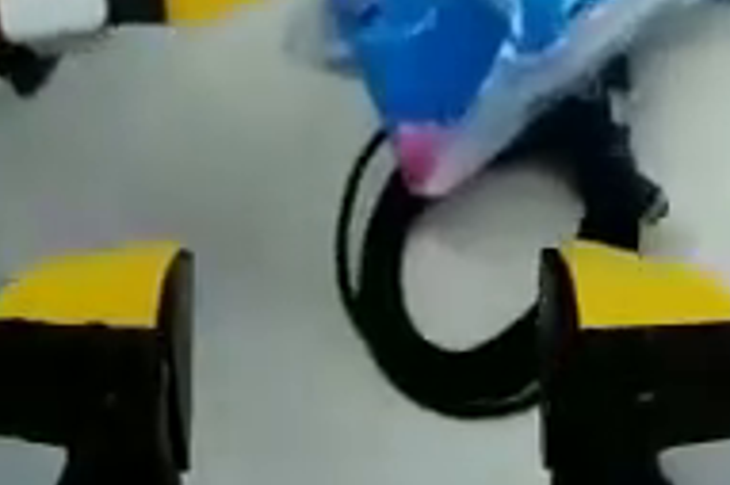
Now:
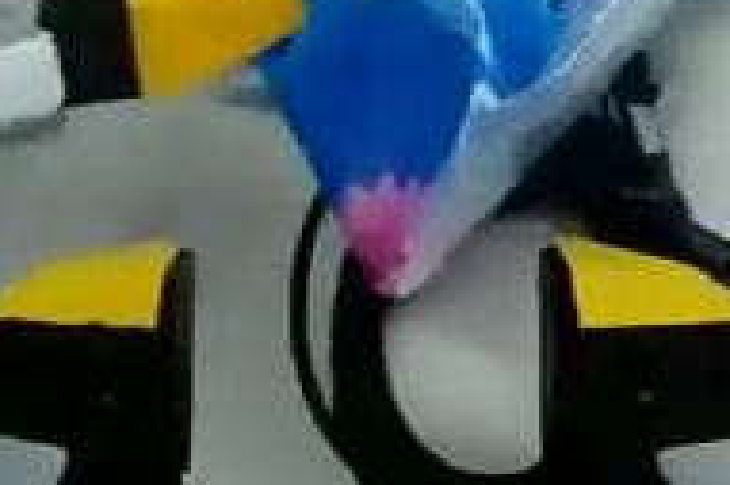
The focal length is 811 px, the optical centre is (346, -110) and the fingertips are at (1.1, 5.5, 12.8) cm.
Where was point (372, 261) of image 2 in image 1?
[412, 173]
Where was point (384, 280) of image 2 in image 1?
[419, 184]
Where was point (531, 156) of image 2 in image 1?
[534, 115]
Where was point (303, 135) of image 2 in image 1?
[375, 88]
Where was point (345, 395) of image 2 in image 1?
[374, 287]
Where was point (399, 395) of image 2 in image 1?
[411, 305]
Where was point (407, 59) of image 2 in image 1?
[459, 38]
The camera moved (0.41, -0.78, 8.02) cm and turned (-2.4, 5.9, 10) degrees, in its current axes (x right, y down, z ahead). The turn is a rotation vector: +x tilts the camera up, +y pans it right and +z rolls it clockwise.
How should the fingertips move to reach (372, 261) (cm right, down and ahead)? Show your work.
Match in image 1: (412, 173)
Lens distortion: too large to triangulate
Estimated depth ≈ 16.5 cm
Right of the camera ≈ 0.6 cm
Down from the camera ≈ 8.2 cm
Offset = (right, down, depth) - fingertips = (0.6, 8.2, 16.5) - (1.1, 5.5, 12.8) = (-0.5, 2.7, 3.7) cm
Between the fingers? no
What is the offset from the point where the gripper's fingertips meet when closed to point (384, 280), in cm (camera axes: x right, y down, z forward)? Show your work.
Match in image 1: (419, 184)
Lens distortion: too large to triangulate
Estimated depth ≈ 15.9 cm
Right of the camera ≈ 0.8 cm
Down from the camera ≈ 8.4 cm
Offset = (right, down, depth) - fingertips = (0.8, 8.4, 15.9) - (1.1, 5.5, 12.8) = (-0.3, 2.9, 3.1) cm
Between the fingers? no
